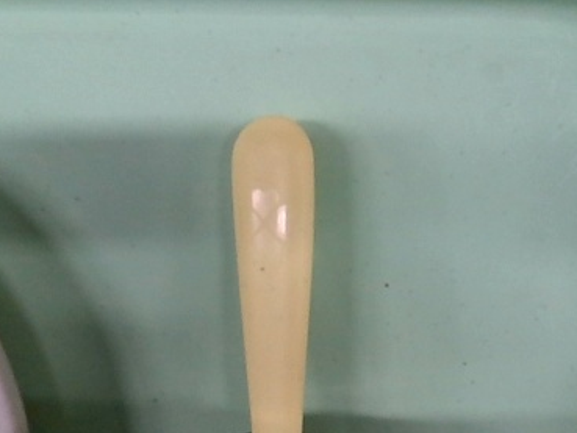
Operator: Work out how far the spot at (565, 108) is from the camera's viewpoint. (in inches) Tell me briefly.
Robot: The spot at (565, 108) lies at roughly 5.6 in from the camera.
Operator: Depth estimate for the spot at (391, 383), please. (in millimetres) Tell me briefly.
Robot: In this image, the depth of the spot at (391, 383) is roughly 157 mm.
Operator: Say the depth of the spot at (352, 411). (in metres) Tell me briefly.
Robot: From where the picture was taken, the spot at (352, 411) is about 0.159 m away.
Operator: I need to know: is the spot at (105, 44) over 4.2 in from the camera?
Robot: Yes
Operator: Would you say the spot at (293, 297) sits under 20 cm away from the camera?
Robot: Yes
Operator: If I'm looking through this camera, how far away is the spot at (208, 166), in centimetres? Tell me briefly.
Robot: The depth of the spot at (208, 166) is 15.8 cm.
